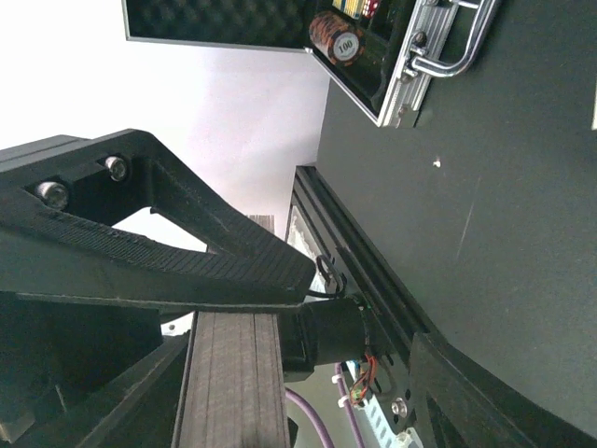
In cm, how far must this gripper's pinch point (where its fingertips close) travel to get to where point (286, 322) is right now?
25.3

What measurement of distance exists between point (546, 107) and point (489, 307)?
12.3 centimetres

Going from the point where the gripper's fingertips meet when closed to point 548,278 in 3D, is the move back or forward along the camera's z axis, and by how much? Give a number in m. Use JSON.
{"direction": "forward", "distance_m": 0.098}

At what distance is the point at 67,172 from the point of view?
0.092m

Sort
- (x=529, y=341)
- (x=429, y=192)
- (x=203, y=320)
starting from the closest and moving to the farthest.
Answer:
1. (x=203, y=320)
2. (x=529, y=341)
3. (x=429, y=192)

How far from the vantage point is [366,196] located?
1.274 ft

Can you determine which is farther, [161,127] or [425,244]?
[161,127]

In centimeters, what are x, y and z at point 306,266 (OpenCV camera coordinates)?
(0.3, 1.0, 9.0)

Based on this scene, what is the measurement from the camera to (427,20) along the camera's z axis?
24.7 cm

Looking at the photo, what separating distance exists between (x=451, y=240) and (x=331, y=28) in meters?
0.243

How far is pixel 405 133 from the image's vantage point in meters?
0.317

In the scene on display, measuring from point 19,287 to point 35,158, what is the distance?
0.110ft

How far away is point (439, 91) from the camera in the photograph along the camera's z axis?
273 millimetres

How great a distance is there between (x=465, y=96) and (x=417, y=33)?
0.054 metres

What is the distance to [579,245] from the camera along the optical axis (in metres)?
0.177

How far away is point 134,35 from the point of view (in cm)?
37.0

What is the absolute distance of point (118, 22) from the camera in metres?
0.434

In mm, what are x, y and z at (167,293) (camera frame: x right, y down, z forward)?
(-28, 15, 79)

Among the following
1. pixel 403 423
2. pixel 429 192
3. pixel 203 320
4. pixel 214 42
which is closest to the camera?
pixel 203 320

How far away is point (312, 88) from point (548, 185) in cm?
41.8

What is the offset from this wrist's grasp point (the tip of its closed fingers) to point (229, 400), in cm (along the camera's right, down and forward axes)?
(-1.4, -0.3, -3.3)

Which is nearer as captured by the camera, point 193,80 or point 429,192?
point 429,192

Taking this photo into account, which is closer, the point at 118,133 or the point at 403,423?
the point at 118,133

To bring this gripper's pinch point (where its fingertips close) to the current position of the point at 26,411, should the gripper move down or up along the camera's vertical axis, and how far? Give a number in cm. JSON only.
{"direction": "down", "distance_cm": 1.8}

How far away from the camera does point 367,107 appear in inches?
12.15

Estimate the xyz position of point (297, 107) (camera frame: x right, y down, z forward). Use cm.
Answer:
(0.4, -18.1, 56.2)

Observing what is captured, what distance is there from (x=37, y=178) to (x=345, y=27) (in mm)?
342
